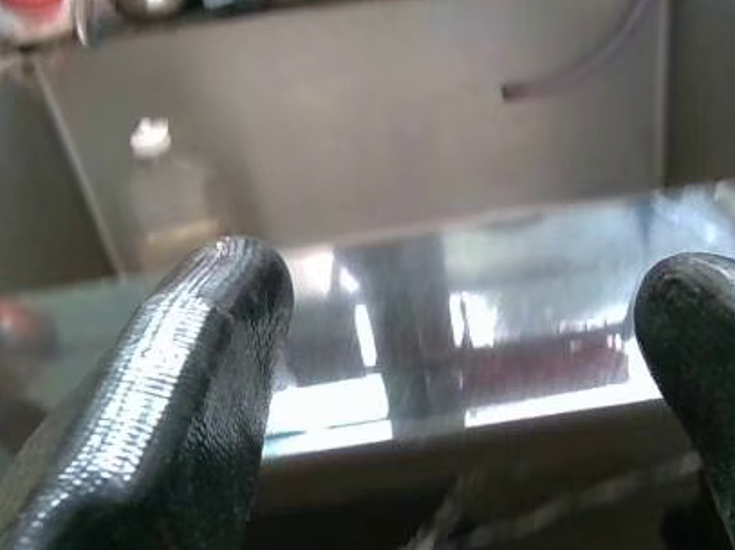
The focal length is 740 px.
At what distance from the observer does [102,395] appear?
0.065m

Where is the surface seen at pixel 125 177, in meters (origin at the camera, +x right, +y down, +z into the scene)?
(-0.186, -0.076, 0.575)

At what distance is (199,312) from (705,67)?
53.1 cm

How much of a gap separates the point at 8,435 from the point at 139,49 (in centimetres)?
48.7

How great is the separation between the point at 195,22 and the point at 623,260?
485 mm

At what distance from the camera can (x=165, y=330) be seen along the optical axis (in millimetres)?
72

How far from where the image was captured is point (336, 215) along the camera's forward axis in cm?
66.8

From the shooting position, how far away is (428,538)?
15.6cm

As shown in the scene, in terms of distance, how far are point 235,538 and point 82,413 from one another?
2.5cm

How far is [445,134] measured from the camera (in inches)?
24.62

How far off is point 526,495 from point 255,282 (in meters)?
0.086

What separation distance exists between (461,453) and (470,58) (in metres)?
0.500

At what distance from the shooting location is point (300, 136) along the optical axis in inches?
24.70

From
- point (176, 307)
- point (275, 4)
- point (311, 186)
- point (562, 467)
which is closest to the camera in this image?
point (176, 307)

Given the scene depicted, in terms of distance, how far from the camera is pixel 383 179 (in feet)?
2.131

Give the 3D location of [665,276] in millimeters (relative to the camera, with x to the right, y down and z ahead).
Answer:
(40, 0, 95)

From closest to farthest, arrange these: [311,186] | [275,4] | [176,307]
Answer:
[176,307] < [275,4] < [311,186]

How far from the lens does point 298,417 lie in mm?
148

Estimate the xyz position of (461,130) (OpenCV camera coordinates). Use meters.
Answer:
(0.082, -0.126, 0.623)

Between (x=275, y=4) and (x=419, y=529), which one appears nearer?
(x=419, y=529)

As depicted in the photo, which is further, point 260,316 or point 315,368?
point 315,368

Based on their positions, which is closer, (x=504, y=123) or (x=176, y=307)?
(x=176, y=307)

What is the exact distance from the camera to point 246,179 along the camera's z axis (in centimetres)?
64.9
